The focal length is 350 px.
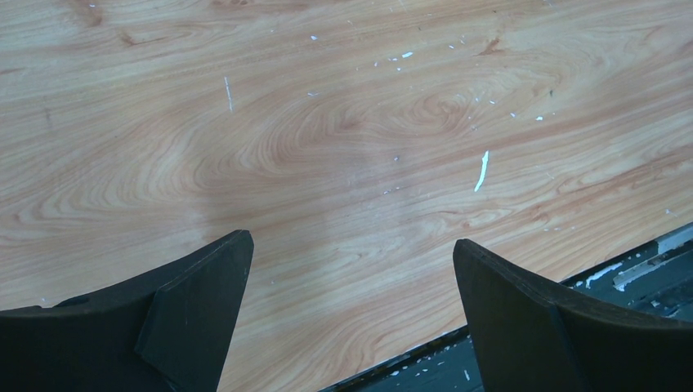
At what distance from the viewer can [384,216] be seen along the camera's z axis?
257 millimetres

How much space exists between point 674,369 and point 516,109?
27.2cm

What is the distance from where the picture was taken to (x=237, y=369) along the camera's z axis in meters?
0.230

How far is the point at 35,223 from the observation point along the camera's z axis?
0.203 meters

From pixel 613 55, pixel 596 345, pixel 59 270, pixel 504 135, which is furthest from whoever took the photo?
pixel 613 55

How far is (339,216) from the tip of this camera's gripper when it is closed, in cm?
10.0

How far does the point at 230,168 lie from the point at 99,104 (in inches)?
3.35

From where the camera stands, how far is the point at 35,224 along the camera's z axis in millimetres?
203

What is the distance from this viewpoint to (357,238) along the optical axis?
0.827ft

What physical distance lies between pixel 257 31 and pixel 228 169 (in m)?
0.095

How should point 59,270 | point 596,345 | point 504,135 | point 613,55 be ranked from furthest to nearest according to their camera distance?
point 613,55
point 504,135
point 59,270
point 596,345

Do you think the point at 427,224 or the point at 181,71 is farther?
the point at 427,224

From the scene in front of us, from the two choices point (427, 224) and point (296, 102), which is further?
point (427, 224)

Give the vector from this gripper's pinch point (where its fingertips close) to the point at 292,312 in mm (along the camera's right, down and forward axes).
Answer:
(-41, 58, 91)

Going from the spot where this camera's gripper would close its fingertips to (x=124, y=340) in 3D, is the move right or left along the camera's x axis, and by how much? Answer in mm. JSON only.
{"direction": "left", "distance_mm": 45}

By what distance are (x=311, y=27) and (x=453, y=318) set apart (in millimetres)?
238

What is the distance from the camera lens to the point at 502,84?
0.932 ft

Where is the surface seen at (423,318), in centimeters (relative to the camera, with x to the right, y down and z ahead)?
(5.3, 8.9, 26.4)

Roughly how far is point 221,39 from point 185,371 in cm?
20.8

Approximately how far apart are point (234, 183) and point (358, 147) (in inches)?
3.50

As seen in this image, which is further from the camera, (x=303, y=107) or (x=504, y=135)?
(x=504, y=135)

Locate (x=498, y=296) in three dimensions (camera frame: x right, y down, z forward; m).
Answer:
(0.042, 0.028, 0.103)

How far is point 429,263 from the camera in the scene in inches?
10.47

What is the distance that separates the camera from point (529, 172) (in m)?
0.290

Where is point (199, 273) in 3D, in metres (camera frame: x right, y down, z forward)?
(-0.045, 0.022, 0.102)

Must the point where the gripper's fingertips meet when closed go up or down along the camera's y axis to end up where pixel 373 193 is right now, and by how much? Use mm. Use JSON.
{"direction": "up", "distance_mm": 23}

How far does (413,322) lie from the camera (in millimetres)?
262
